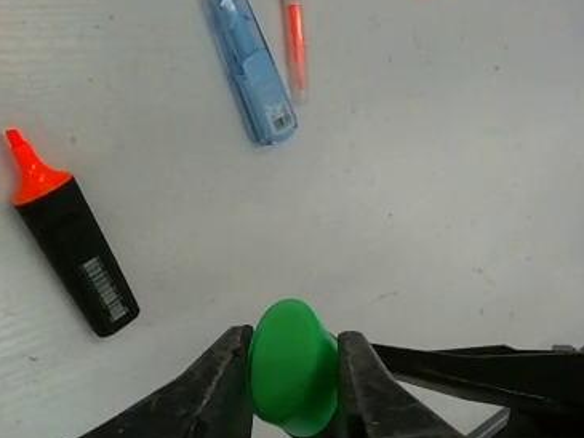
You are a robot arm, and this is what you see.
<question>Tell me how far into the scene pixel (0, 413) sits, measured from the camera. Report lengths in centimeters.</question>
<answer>Estimated at 27.3 cm.</answer>
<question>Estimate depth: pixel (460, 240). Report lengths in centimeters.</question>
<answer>Maybe 48.8 cm.</answer>
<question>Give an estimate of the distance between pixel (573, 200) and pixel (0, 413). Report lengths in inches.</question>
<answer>About 21.1 in.</answer>
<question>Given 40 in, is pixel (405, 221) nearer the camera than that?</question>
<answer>yes</answer>
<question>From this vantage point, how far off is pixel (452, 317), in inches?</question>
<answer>Approximately 19.3 in.</answer>
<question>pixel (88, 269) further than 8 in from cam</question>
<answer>yes</answer>
